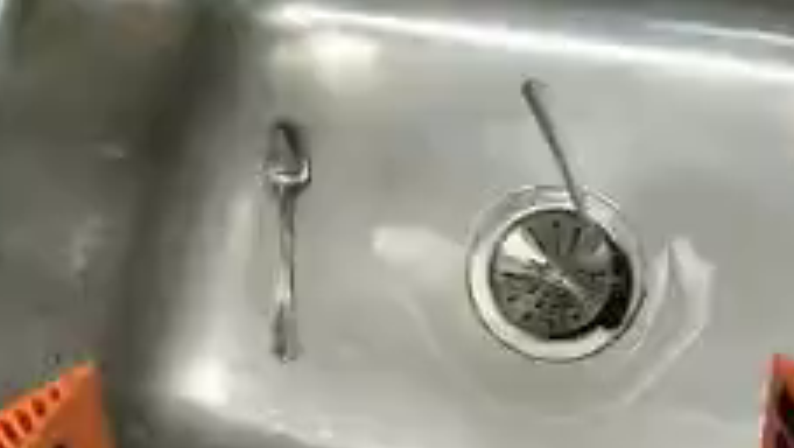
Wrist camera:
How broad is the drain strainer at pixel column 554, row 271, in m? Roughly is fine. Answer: 0.10 m
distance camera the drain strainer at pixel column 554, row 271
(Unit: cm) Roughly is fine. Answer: 54 cm
